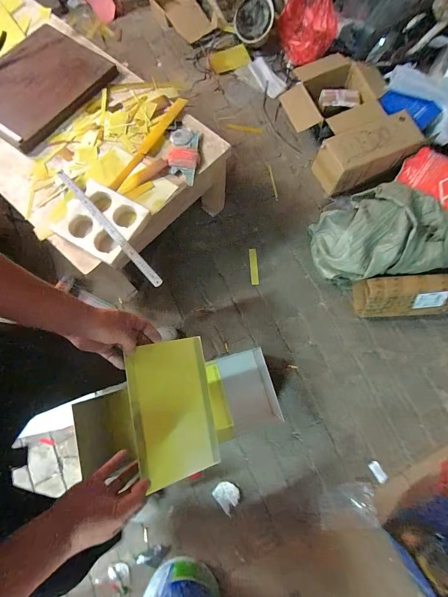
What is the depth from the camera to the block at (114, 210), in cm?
94.6
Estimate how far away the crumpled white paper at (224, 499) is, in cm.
108.8
